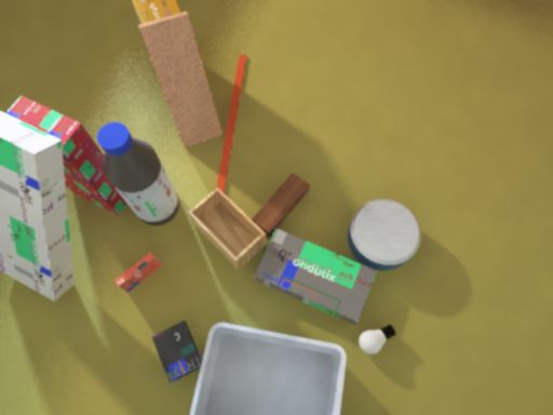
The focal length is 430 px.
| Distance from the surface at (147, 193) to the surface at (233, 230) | 12 cm |
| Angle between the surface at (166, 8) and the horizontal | 0 degrees |
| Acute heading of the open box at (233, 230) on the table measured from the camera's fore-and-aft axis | 45 degrees |
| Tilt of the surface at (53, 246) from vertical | 0 degrees |
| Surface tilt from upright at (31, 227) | 31 degrees |
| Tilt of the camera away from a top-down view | 23 degrees |
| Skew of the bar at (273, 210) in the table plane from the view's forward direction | 39 degrees |
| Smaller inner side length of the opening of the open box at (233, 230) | 4 cm |
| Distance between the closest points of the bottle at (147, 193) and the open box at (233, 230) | 3 cm |
